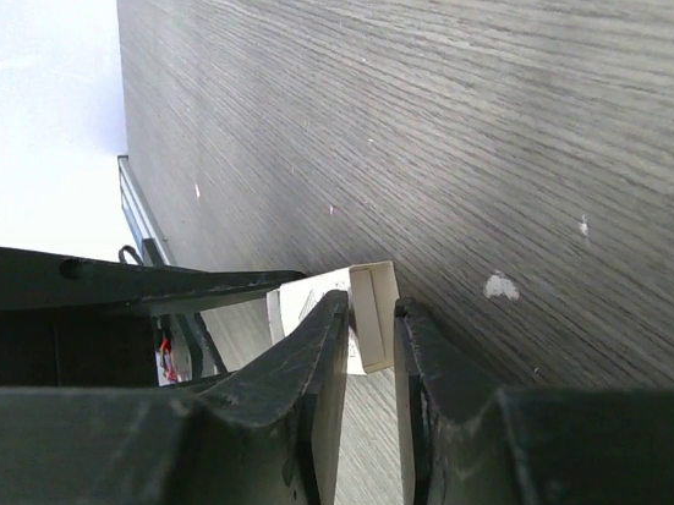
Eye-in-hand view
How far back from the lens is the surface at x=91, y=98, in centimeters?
67.1 cm

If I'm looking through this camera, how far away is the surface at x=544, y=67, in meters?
0.098 m

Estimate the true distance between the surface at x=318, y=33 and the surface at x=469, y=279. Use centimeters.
10.2 cm

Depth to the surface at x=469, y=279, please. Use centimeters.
12.7 cm

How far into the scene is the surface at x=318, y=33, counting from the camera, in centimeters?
17.7 cm

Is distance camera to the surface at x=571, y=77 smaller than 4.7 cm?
no

